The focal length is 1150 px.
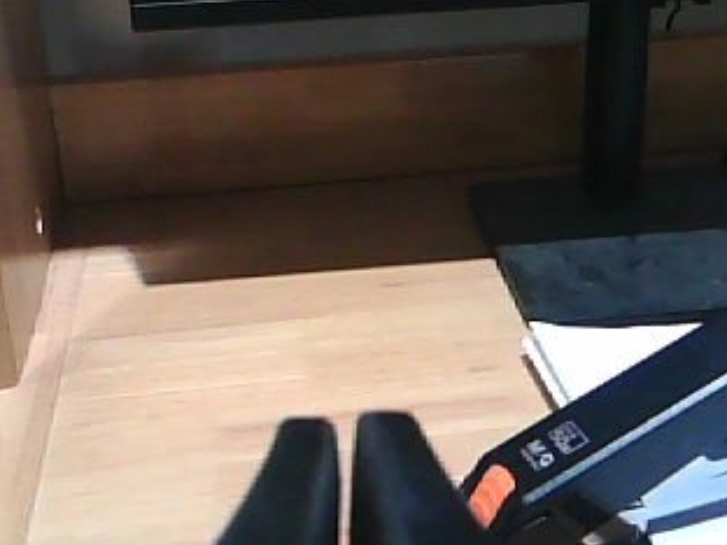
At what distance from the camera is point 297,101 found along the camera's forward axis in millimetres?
714

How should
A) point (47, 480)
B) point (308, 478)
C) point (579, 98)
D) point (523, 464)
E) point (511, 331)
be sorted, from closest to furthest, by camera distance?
point (308, 478)
point (523, 464)
point (47, 480)
point (511, 331)
point (579, 98)

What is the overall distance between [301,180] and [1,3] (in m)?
0.23

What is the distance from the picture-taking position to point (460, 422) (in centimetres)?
49.8

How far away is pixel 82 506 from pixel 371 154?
1.121ft

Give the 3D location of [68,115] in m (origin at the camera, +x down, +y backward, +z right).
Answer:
(-0.096, -0.701, -0.180)

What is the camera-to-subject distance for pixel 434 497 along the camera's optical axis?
0.323 ft

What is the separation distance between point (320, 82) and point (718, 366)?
1.236 ft

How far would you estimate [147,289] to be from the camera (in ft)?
2.02

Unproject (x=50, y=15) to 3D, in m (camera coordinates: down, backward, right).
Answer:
(-0.155, -0.686, -0.189)

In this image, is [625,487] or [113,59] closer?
[625,487]

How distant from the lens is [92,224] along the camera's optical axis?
2.276 feet

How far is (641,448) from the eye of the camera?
39.3cm

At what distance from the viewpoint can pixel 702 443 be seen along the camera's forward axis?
0.41 metres

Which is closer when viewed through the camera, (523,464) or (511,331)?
(523,464)

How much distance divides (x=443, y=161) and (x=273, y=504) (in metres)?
0.65

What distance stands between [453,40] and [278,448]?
63.5 centimetres

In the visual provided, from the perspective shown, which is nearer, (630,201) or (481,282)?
(481,282)

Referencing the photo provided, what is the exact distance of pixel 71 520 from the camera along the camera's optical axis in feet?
1.48

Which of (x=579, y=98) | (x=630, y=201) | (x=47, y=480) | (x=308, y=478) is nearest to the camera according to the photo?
(x=308, y=478)

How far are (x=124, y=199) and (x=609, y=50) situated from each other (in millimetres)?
309

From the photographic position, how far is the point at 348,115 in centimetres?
72.1

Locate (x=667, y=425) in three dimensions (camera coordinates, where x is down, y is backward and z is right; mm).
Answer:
(51, -393, 101)
